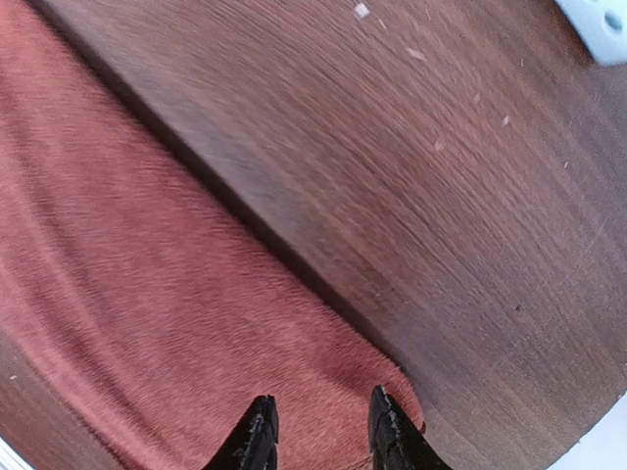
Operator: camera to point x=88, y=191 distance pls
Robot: 109 mm
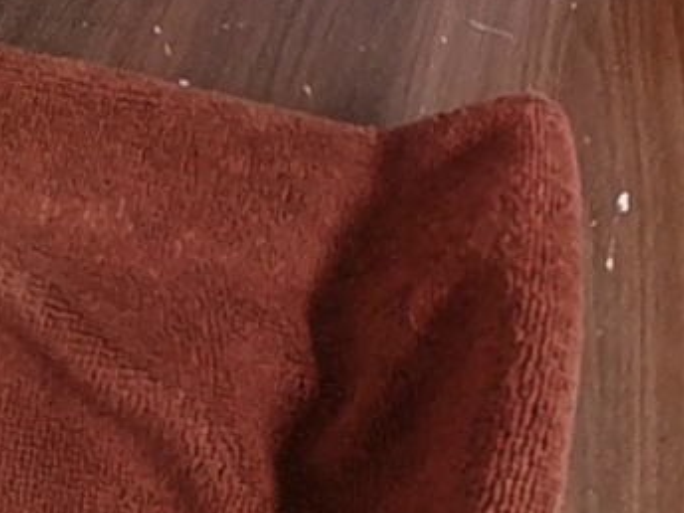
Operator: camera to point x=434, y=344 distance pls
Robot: 106 mm
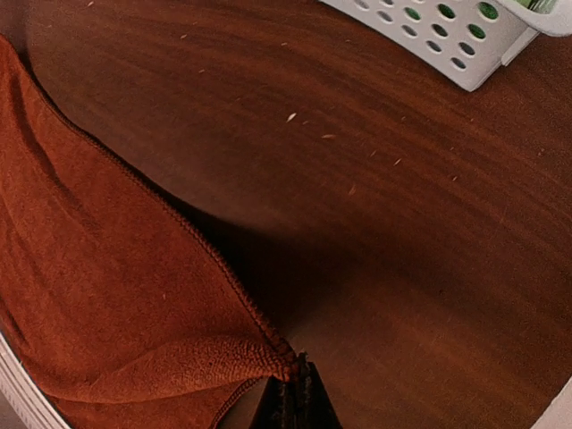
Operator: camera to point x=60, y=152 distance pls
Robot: 206 mm
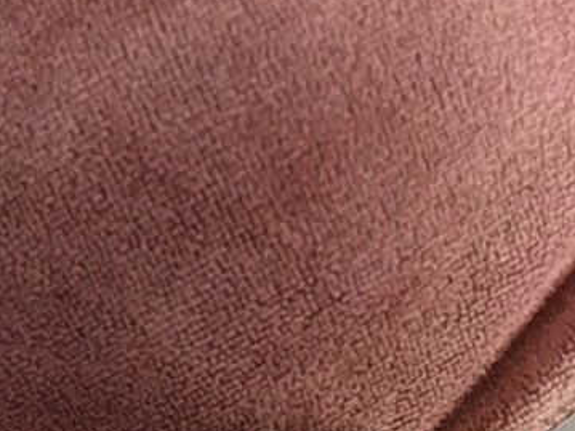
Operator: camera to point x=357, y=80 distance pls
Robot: 82 mm
